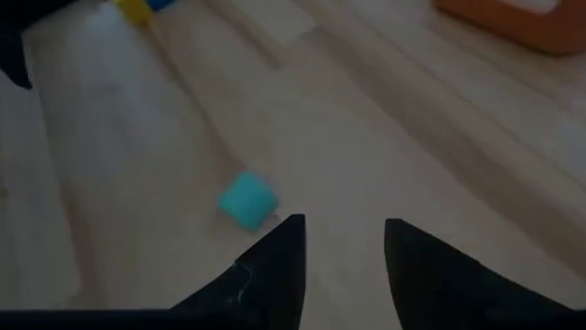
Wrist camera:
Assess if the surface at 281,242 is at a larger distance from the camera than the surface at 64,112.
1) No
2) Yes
1) No
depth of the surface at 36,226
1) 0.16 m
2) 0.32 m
2) 0.32 m
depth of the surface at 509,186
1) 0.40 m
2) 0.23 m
2) 0.23 m
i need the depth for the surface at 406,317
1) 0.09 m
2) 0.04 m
1) 0.09 m
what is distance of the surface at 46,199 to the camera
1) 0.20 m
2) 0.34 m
2) 0.34 m
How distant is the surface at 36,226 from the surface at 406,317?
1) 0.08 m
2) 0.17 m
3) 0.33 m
3) 0.33 m
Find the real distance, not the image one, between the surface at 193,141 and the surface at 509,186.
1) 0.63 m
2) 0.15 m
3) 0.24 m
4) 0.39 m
3) 0.24 m
